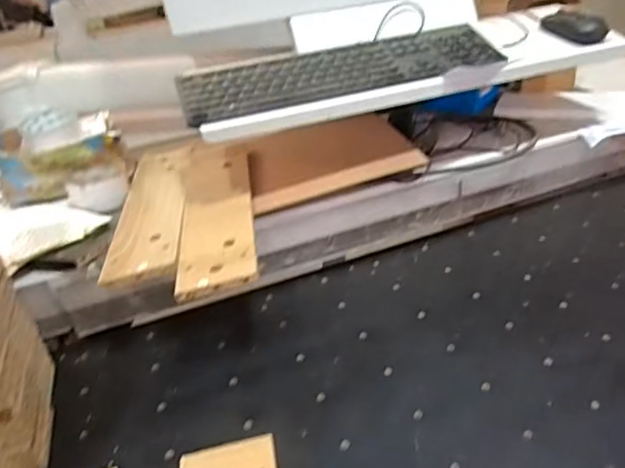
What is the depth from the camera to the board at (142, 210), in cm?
80.1
